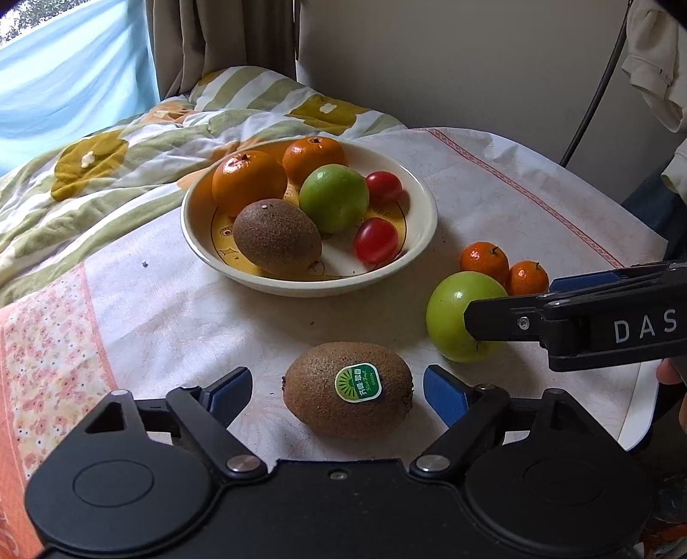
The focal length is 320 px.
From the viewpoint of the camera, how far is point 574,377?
0.620 feet

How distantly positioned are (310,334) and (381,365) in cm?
6.4

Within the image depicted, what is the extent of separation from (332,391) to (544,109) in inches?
34.98

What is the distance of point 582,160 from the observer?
0.598m

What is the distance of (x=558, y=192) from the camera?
322 millimetres

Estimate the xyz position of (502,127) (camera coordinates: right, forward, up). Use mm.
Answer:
(465, 730, 486)

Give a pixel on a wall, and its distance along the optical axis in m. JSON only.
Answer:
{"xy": [472, 56], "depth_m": 0.652}

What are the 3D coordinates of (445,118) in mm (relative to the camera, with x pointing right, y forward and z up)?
(336, 856, 566)

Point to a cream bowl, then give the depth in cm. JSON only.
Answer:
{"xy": [423, 241], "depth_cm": 20.8}

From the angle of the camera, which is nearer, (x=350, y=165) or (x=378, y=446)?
(x=378, y=446)

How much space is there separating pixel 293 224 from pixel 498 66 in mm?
857

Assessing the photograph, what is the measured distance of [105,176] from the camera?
579 millimetres

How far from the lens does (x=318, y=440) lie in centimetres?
16.0

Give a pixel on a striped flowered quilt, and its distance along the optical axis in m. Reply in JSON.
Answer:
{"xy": [107, 172], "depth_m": 0.580}

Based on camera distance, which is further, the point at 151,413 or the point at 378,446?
the point at 378,446

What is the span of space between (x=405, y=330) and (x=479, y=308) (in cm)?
7.7

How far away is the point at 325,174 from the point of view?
0.221 metres

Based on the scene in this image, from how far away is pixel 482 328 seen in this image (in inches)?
5.33

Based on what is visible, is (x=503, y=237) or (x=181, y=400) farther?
(x=503, y=237)

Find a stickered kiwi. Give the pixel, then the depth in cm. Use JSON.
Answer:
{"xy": [348, 389], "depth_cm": 14.2}

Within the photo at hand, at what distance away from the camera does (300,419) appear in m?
0.151

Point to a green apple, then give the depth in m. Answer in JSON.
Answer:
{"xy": [451, 310], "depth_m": 0.169}
